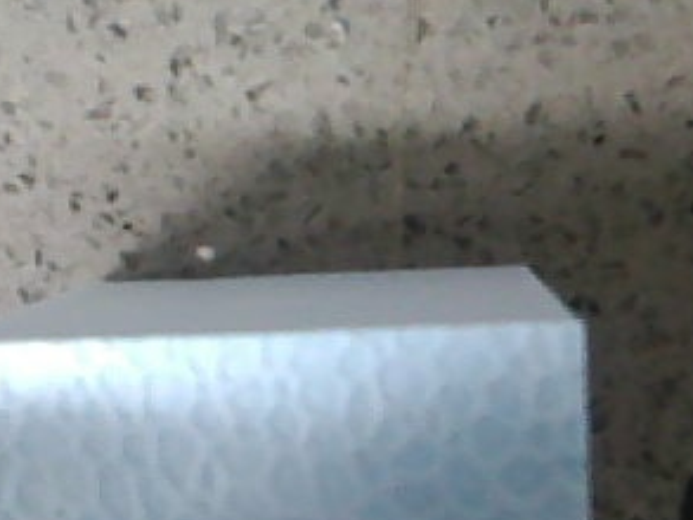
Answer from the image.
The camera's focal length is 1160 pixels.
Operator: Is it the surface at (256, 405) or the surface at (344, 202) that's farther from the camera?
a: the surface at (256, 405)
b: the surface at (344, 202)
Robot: b
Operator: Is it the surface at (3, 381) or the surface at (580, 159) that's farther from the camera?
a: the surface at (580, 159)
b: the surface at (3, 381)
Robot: a
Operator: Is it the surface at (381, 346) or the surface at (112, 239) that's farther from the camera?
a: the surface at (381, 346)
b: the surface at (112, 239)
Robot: b
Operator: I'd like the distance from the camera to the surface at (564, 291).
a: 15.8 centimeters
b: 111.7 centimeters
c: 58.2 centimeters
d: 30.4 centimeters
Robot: a
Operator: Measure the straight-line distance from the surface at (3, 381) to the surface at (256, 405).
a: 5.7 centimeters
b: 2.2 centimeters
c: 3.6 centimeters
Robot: b
